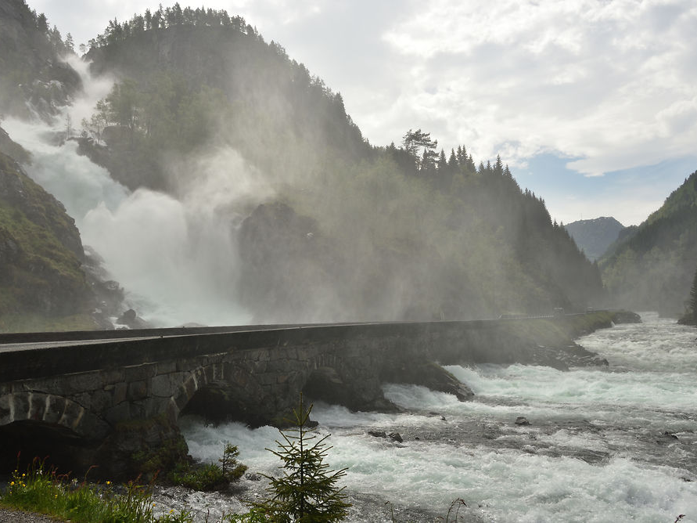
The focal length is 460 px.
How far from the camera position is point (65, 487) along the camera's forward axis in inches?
258

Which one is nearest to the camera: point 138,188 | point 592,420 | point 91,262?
point 592,420

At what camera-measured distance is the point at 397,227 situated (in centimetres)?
7122

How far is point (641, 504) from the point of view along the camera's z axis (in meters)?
9.27

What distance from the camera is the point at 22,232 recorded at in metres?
35.7

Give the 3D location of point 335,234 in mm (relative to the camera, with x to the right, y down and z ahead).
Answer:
(-1764, -3523, 60475)

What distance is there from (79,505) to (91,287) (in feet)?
125

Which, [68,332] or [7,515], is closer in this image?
[7,515]

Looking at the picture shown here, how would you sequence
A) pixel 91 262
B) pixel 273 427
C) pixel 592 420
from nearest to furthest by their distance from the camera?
pixel 273 427 → pixel 592 420 → pixel 91 262

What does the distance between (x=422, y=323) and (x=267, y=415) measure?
14.0 meters

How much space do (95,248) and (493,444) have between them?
47.9 m

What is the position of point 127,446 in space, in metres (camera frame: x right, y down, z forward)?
(-4.33, 3.63, 8.98)

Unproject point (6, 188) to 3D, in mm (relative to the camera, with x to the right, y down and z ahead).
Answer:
(-28308, -6054, 37603)

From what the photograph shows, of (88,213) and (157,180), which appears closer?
(88,213)

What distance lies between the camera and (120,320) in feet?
120

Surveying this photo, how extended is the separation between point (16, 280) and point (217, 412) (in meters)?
27.5

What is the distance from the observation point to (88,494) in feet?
20.1

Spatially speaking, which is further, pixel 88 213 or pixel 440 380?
pixel 88 213

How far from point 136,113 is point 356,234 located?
1719 inches

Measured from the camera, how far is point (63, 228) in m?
40.6

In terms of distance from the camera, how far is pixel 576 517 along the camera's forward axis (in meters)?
8.56

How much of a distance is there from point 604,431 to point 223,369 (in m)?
12.4

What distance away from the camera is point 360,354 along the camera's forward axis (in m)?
19.5
